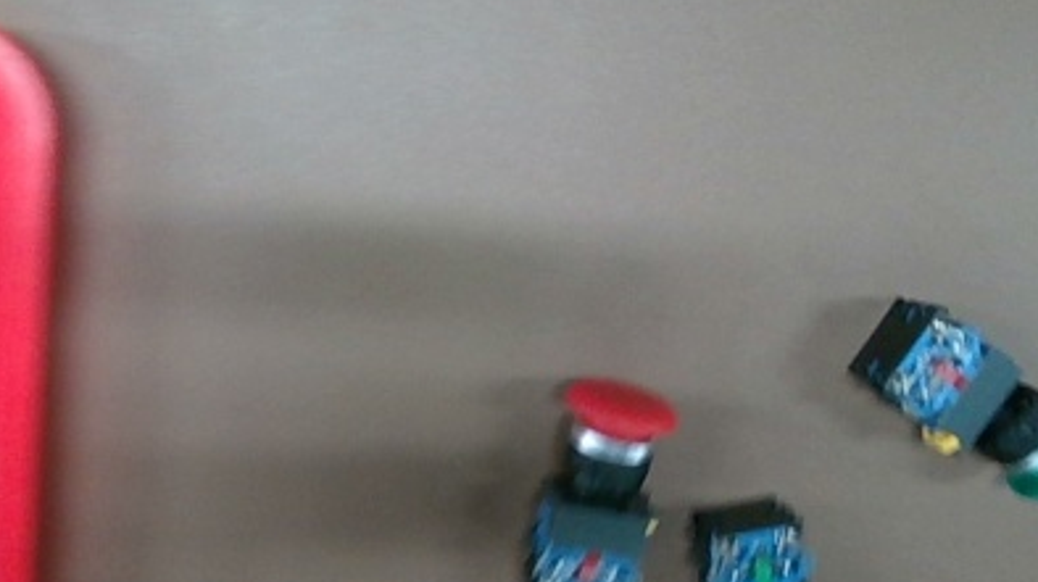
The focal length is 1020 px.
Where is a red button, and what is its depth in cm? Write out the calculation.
Location: (620, 409)
Edge pixels: (564, 392), (672, 428)
Size in pixels = √((672 − 564)² + (428 − 392)²) = 114 px
Actual size ≈ 3.7 cm
Depth = focal length × actual size ÷ size in pixels = 1020 × 3.7 ÷ 114 = 33.1 cm
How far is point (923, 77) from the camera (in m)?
0.353
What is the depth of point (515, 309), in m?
0.361
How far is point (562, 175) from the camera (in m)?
0.353
